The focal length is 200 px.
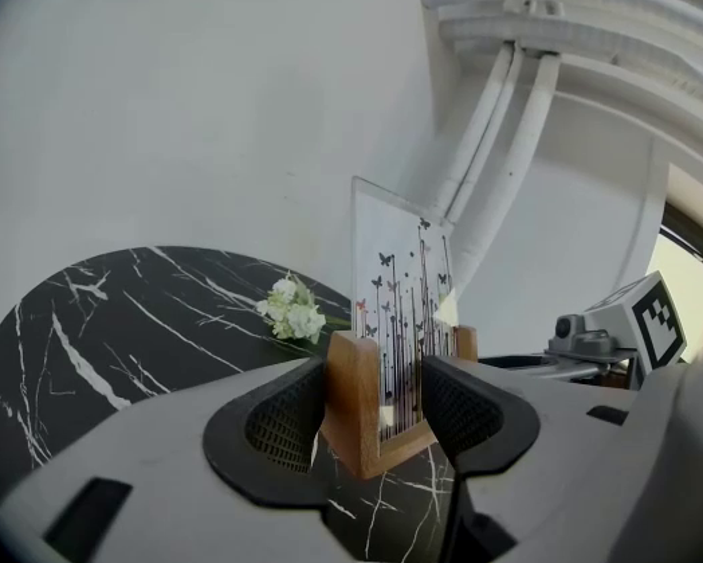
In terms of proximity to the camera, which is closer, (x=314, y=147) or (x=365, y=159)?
(x=314, y=147)

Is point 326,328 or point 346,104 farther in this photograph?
point 346,104

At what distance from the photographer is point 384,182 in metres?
0.825

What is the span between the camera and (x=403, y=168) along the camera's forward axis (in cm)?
84.2

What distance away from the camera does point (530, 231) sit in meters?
0.609

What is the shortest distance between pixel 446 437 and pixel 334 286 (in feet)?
2.966

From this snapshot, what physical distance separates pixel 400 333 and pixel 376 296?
0.89 inches

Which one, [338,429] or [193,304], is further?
[193,304]

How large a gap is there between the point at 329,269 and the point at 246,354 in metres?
0.611

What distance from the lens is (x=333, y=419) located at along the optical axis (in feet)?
0.286

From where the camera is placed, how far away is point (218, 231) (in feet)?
1.731

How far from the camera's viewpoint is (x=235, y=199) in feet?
1.684

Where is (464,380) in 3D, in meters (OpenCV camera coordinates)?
(0.041, 0.037, 0.065)

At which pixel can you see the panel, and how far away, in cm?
[403, 305], 9.7 cm

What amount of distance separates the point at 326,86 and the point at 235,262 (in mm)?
602

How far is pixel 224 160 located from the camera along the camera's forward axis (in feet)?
1.435

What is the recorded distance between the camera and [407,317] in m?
0.098

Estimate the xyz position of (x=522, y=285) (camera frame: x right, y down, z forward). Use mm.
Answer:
(665, 31, 642)
